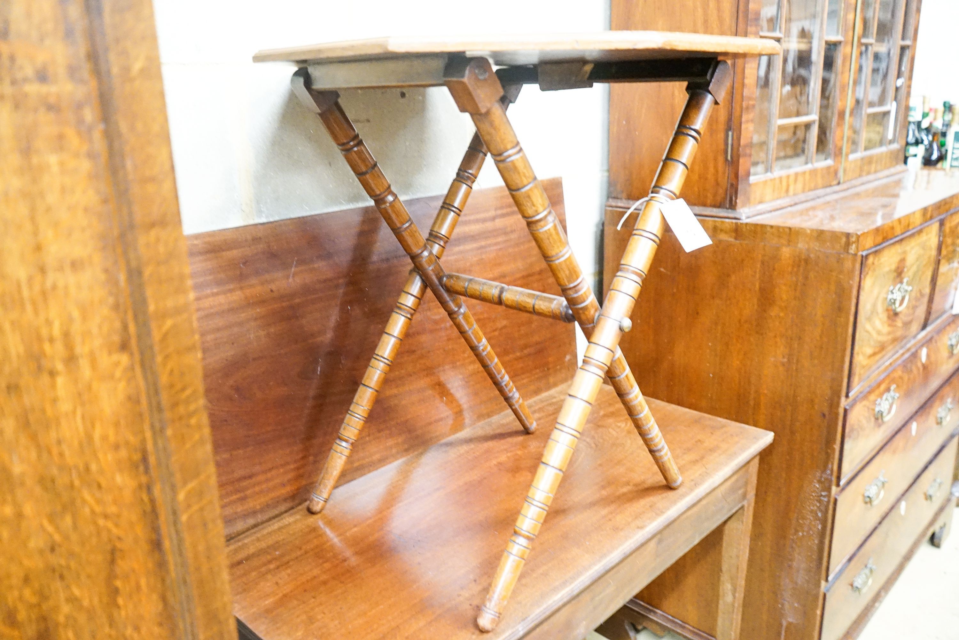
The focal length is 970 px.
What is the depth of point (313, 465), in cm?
144.5
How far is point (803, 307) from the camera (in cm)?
164.1
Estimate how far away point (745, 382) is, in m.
1.75
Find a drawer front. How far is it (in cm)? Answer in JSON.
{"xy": [893, 298], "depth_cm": 172.9}
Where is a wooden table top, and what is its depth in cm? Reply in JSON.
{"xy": [529, 46], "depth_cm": 98.5}
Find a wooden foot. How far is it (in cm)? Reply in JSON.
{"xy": [573, 281], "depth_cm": 118.2}
